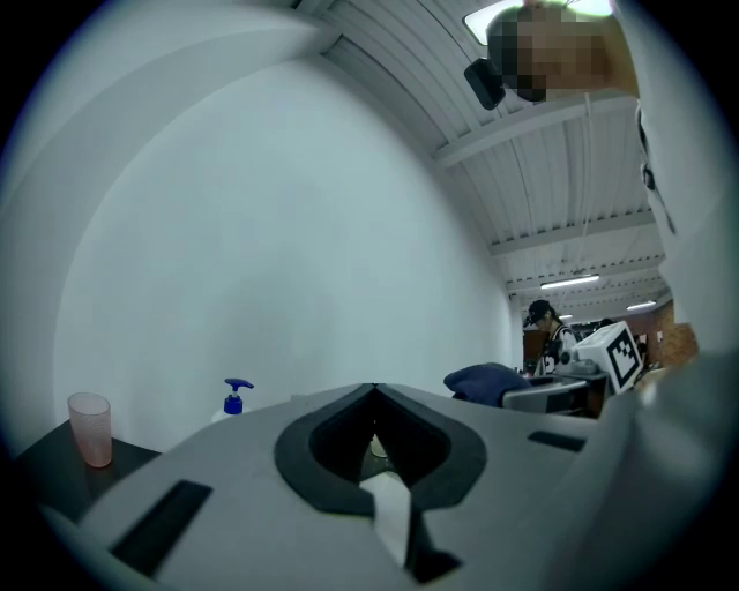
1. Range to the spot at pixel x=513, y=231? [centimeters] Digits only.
206.8
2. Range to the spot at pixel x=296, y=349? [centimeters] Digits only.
37.0
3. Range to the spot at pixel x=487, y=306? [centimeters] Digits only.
169.7
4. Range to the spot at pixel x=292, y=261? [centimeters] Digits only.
39.4
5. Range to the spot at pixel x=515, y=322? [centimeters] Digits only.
363.3
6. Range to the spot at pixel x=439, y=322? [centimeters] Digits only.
84.3
